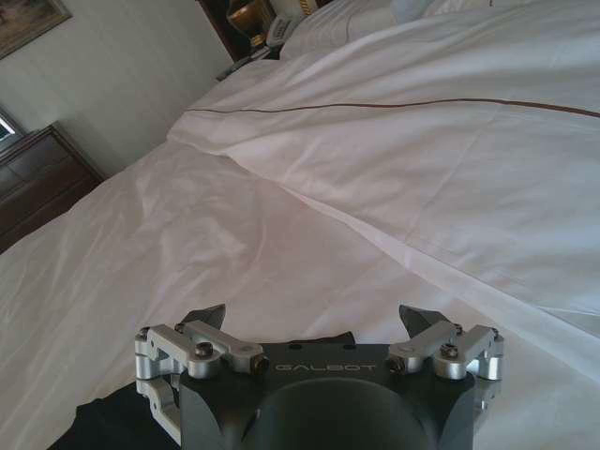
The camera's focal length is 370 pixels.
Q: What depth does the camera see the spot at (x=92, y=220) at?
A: It's roughly 1084 millimeters from the lens.
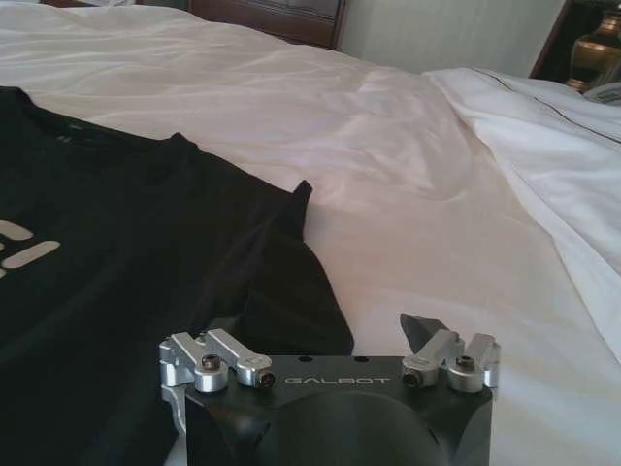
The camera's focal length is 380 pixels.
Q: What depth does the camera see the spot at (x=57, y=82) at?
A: It's roughly 505 millimeters from the lens.
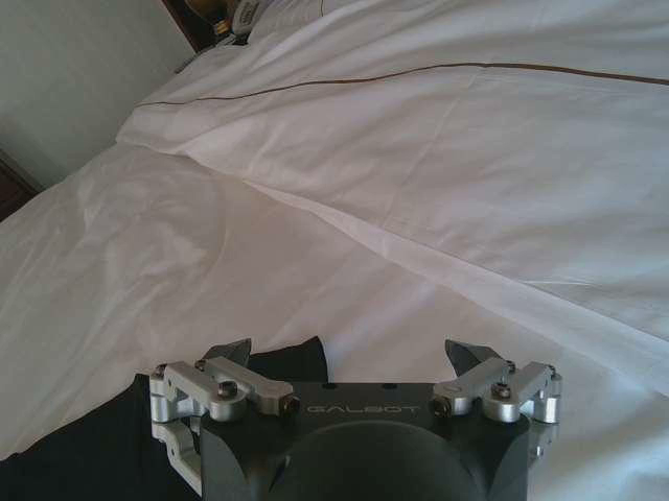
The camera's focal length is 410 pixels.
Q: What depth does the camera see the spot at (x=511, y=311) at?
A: It's roughly 273 millimeters from the lens.
